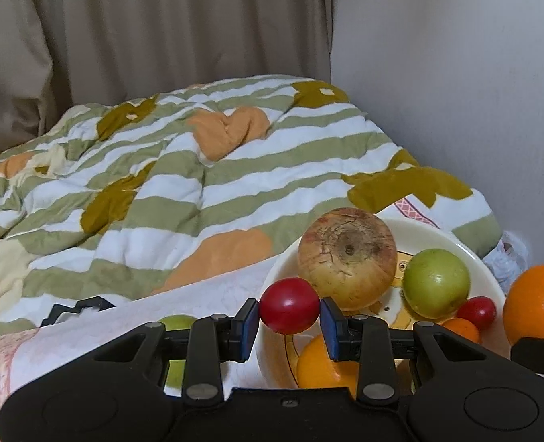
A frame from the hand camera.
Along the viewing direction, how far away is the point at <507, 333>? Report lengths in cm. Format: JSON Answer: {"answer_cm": 11.2}
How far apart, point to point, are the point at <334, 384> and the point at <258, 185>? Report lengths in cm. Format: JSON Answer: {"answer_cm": 51.7}
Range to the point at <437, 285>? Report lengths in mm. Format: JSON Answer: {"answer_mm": 186}
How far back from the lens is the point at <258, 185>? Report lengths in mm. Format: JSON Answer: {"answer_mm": 631}
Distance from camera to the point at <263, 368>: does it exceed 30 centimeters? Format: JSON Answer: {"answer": false}
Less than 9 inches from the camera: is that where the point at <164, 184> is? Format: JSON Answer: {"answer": false}
